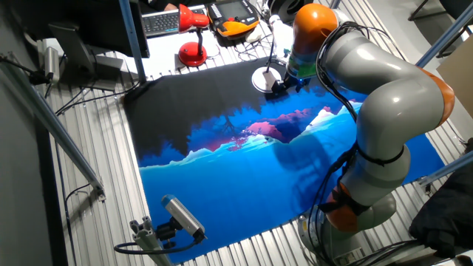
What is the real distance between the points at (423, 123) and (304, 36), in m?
0.426
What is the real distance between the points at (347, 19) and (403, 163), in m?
0.456
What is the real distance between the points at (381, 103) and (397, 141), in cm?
9.9
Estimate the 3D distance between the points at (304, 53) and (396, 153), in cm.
43.4
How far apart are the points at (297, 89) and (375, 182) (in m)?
0.580
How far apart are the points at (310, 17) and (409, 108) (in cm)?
40.3
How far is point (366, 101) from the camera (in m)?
0.736
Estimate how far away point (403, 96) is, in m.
0.704
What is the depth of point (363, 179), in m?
0.874
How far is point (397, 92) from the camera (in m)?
0.711
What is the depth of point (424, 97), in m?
0.707
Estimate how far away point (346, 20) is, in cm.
99.6
